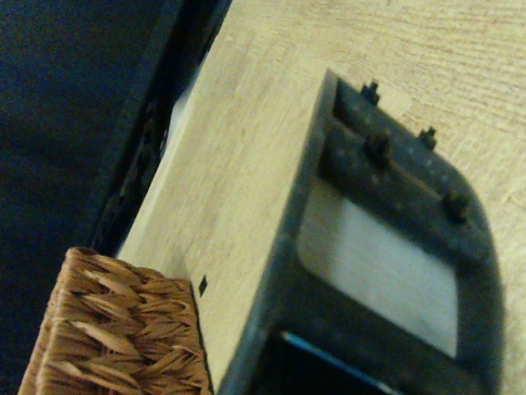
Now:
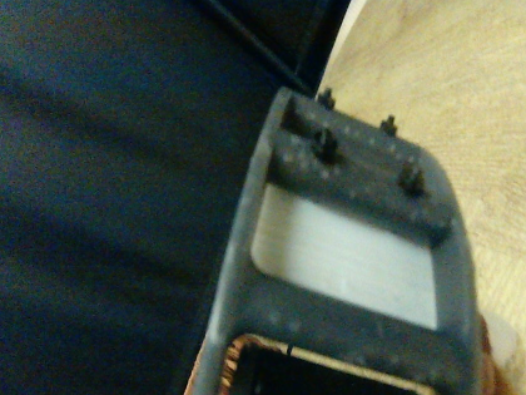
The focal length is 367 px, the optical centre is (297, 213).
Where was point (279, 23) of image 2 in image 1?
out of view
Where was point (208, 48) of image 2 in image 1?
out of view
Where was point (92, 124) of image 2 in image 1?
out of view
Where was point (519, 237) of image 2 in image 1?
out of view
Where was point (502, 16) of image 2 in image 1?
out of view
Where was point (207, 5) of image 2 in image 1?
out of view
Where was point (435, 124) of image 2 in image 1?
out of view
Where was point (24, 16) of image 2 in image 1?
out of view
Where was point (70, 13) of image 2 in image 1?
out of view
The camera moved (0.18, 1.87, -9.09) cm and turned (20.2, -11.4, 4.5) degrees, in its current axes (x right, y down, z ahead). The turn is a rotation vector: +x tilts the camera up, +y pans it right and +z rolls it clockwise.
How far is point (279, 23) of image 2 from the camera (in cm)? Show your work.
In image 1: out of view, so can't triangulate
Estimated depth ≈ 62.0 cm
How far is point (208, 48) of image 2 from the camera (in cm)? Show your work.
In image 1: out of view, so can't triangulate
Estimated depth ≈ 60.6 cm
